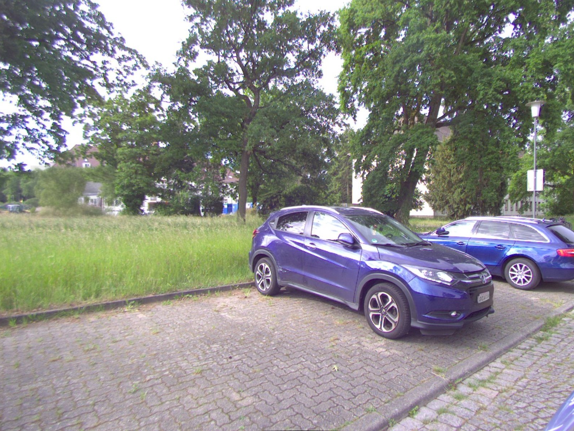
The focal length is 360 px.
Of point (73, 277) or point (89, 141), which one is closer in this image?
point (73, 277)

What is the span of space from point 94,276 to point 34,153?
23.3m

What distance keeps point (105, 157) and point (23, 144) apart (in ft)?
79.4

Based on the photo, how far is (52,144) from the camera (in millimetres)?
24073

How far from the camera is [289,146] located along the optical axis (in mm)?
25605

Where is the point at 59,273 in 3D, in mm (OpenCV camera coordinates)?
(-3546, 871, 5721)

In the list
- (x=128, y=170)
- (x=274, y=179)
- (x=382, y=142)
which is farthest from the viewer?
(x=128, y=170)

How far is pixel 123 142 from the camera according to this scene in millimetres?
43942

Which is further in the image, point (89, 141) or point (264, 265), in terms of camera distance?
point (89, 141)

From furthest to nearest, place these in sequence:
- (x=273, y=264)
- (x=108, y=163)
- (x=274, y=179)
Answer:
(x=108, y=163) > (x=274, y=179) > (x=273, y=264)

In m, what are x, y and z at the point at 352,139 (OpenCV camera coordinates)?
(6.07, -6.77, 32.64)

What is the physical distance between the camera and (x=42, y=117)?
23.5m

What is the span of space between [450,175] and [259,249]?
41.2m

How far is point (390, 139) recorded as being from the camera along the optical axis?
2442cm

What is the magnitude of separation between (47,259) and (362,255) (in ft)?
16.2

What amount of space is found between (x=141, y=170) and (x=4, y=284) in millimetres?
42078

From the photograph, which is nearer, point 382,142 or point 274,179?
point 382,142

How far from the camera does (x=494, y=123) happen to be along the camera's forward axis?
2193cm

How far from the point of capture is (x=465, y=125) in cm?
2182

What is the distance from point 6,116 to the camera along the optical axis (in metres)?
22.4

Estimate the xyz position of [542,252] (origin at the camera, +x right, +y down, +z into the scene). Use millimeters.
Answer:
(5126, 720, 6954)

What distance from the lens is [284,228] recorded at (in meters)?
6.14

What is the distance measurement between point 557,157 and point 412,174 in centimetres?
3249
